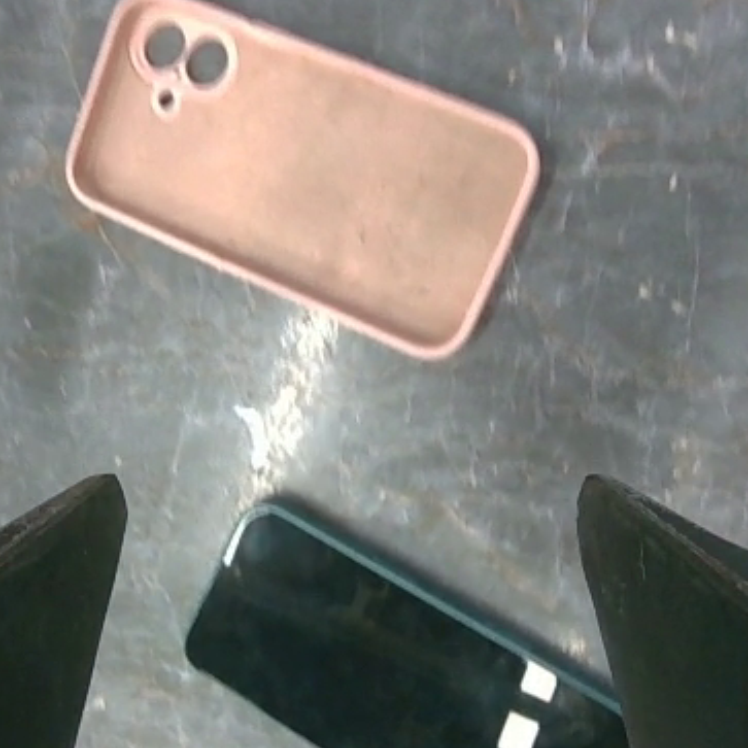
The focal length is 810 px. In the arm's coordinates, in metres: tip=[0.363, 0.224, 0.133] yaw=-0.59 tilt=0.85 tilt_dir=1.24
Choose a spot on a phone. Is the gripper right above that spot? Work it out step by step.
Phone: at (415, 691)
Going straight down, the gripper lands at: (452, 427)
Gap right in the picture ~ -0.011 m
Gap up in the picture ~ -0.087 m
Picture right, in the arm's axes = (cos(yaw), sin(yaw)) = (cos(-0.59), sin(-0.59)) = (0.831, -0.556)
Picture up, in the arm's axes = (-sin(yaw), cos(yaw)) = (0.556, 0.831)
Move = gap right * picture right + gap up * picture up = -0.011 * (0.831, -0.556) + (-0.087) * (0.556, 0.831) = (-0.058, -0.066) m
Goal = tip + move = (0.363, 0.224) + (-0.058, -0.066) = (0.305, 0.158) m
Length of the move = sqrt((-0.058)**2 + (-0.066)**2) = 0.088 m
Lined up (within 0.02 m)? 0.088 >= 0.02, so no
